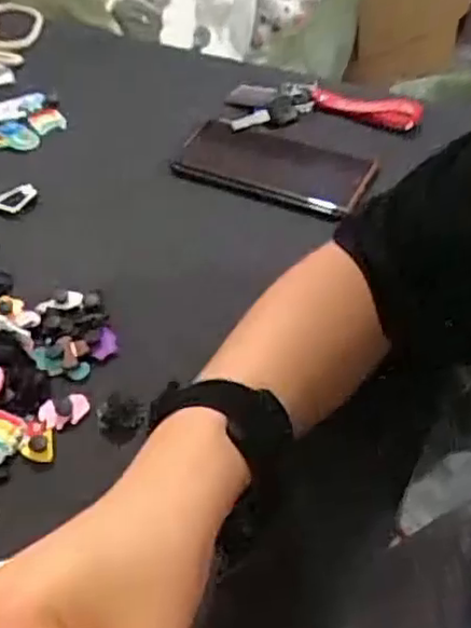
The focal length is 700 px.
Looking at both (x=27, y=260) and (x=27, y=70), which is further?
(x=27, y=70)

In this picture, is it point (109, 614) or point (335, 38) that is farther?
point (335, 38)

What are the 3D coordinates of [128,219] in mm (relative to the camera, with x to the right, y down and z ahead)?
(-82, -73, 552)

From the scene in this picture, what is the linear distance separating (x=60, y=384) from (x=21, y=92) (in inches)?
14.05

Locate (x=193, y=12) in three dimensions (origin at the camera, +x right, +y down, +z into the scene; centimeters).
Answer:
(-4.6, -33.3, 79.7)

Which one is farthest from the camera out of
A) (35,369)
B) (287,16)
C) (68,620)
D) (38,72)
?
(287,16)

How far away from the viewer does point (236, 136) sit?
0.61 meters

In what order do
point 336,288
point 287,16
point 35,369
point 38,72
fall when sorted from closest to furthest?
1. point 336,288
2. point 35,369
3. point 38,72
4. point 287,16

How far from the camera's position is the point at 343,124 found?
617 mm

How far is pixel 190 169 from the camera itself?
58.5 centimetres

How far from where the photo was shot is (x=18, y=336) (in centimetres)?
47.5

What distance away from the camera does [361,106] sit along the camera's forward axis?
2.046 feet

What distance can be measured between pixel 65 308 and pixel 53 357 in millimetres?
46

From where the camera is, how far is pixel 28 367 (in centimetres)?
46.0

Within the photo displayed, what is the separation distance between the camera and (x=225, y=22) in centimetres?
80.9

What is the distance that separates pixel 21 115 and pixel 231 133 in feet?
0.67

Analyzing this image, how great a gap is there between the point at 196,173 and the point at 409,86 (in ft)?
1.57

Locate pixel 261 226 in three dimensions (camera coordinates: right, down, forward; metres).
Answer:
(0.021, -0.069, 0.553)

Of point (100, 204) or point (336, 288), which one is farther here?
point (100, 204)

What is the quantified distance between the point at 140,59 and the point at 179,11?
0.11m

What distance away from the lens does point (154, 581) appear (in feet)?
0.71

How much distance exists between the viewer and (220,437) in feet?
0.89

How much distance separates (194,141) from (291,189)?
0.312ft
